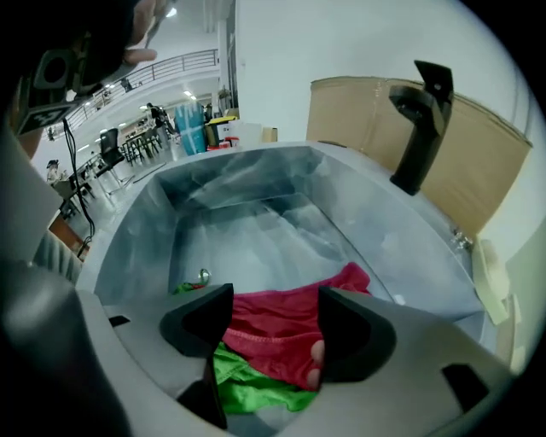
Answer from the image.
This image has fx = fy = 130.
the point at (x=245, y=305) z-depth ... 15.5 centimetres
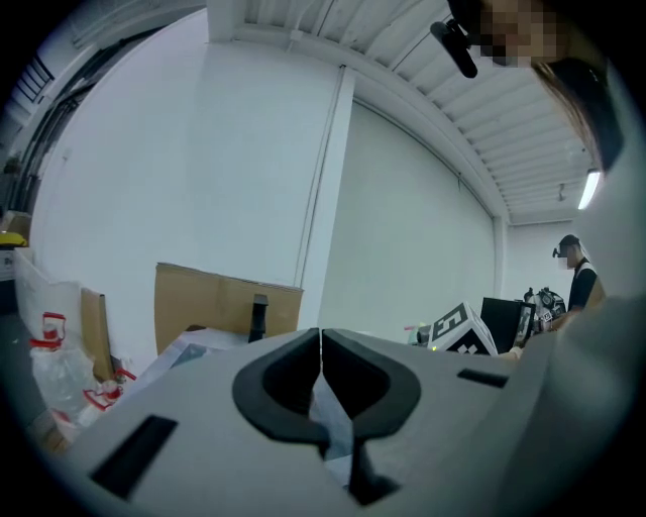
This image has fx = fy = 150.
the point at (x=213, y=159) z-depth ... 52.5 centimetres
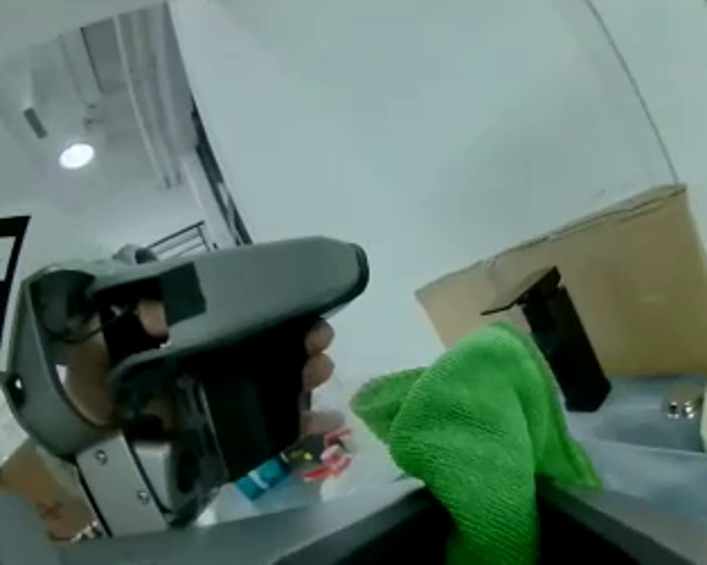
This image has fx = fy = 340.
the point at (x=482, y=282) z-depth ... 54.8 centimetres
